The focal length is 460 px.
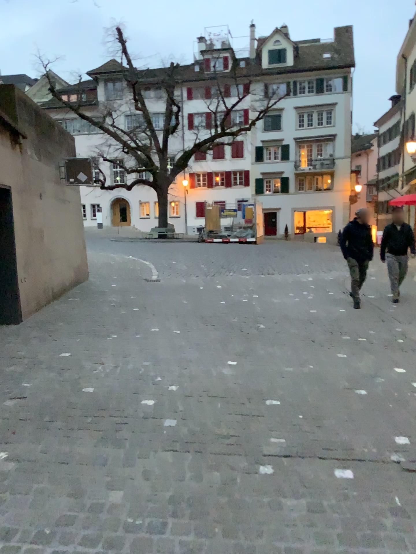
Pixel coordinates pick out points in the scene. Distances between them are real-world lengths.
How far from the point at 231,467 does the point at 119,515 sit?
700mm

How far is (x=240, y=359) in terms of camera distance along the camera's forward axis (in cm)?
460

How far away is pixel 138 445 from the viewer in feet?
9.13

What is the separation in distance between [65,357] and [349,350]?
2.96 meters

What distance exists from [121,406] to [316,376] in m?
1.78

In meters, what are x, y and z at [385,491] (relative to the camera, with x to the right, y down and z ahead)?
(0.91, 1.13, 2.34)

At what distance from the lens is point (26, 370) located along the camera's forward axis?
4211 millimetres

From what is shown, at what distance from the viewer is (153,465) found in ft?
8.41

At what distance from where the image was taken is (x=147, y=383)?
12.8 feet

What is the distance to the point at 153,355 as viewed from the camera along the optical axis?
185 inches

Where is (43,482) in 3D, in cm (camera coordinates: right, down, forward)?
(-85, 110, 237)

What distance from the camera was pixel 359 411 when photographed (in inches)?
133

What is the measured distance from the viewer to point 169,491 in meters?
2.32

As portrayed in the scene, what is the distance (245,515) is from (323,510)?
1.23ft

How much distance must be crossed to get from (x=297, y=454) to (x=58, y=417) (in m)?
1.63

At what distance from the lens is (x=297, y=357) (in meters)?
4.68

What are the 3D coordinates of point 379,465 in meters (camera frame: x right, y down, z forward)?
(0.98, 1.11, 2.60)
